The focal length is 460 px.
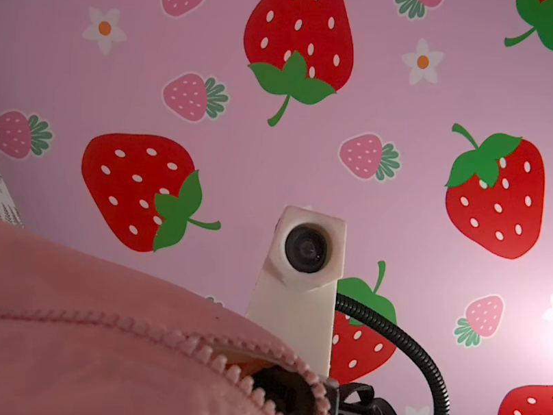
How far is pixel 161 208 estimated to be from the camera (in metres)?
0.735

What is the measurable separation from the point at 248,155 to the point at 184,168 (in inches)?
3.92

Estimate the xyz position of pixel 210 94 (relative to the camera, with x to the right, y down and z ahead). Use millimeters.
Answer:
(-98, -153, 736)

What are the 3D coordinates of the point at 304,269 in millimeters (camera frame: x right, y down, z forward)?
(12, 25, 190)

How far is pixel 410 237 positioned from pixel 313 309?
1.895 feet

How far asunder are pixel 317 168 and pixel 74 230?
38.7 centimetres

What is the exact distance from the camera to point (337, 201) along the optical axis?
0.732 m

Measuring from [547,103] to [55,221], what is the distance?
780mm

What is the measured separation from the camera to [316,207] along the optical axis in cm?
73.2

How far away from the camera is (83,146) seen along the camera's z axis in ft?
2.416

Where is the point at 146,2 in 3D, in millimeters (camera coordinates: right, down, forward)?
(-188, -272, 739)

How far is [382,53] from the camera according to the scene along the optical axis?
732 millimetres

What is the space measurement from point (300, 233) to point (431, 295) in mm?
601

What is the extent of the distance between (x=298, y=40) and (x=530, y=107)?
14.60 inches

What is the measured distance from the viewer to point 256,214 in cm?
73.3

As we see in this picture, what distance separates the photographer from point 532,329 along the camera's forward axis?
72.6 cm

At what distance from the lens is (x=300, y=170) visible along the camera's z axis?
0.733 metres

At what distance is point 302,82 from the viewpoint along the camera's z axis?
2.409 feet
